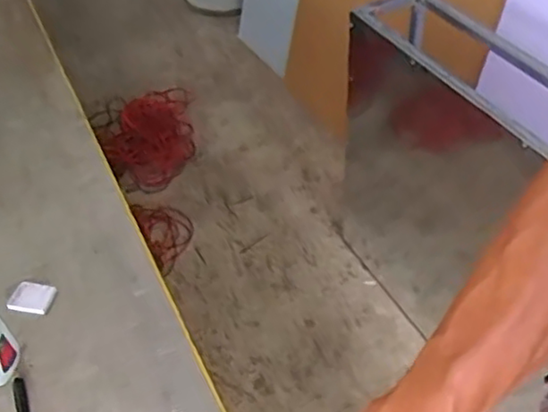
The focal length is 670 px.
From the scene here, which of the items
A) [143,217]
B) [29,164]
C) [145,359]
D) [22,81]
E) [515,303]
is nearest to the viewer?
[515,303]

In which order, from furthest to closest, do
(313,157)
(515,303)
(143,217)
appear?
(313,157), (143,217), (515,303)

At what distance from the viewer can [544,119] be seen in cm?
138.1

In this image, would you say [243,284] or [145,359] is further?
[243,284]

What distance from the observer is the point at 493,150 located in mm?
1925

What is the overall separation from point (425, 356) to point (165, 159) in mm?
1564

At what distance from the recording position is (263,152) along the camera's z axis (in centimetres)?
191.6

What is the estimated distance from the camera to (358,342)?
143.2 cm

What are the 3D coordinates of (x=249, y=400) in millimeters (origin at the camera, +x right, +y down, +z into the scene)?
(-49, 390, 1339)

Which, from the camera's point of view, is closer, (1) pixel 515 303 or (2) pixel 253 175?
(1) pixel 515 303

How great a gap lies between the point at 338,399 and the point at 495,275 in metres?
1.041

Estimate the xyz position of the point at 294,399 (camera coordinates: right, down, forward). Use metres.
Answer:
(0.041, 0.386, 1.336)

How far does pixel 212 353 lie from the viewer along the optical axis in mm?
1423

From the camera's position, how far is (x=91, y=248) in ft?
2.097

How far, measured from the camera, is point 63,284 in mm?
607

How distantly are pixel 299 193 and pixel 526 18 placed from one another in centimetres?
70.7

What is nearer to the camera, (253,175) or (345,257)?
(345,257)

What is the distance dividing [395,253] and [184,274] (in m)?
0.519

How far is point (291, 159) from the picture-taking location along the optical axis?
1.898m

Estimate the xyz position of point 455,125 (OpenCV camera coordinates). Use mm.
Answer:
(458, -202, 1714)

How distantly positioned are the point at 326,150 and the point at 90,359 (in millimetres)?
1422

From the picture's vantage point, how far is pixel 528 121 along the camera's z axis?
139.4 centimetres

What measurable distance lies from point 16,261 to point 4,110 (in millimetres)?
261
